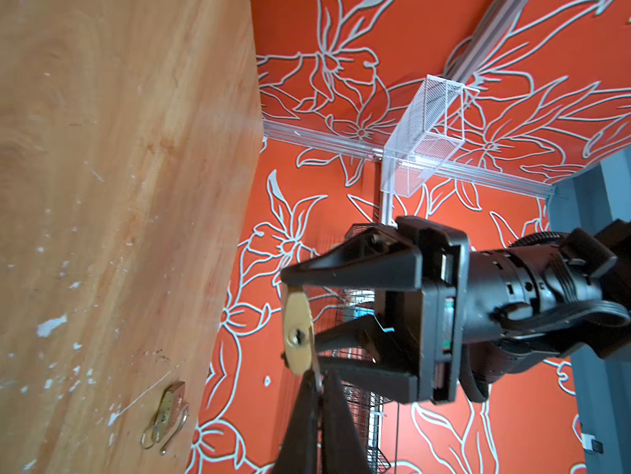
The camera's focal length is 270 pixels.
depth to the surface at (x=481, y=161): 0.807 m
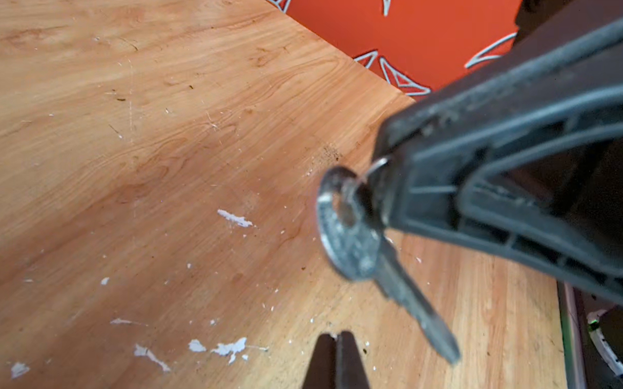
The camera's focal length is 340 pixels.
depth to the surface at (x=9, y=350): 0.188 m
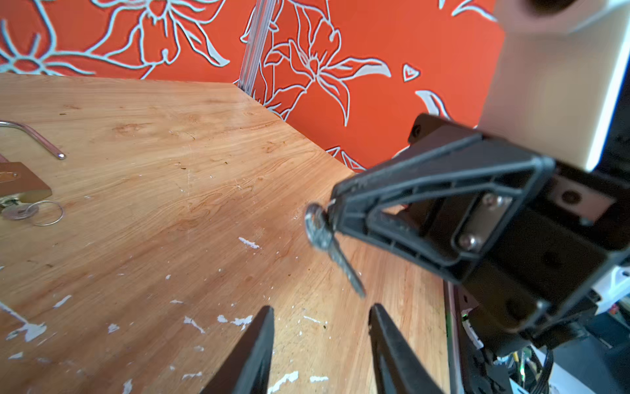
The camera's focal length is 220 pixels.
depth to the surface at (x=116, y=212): 0.241 m
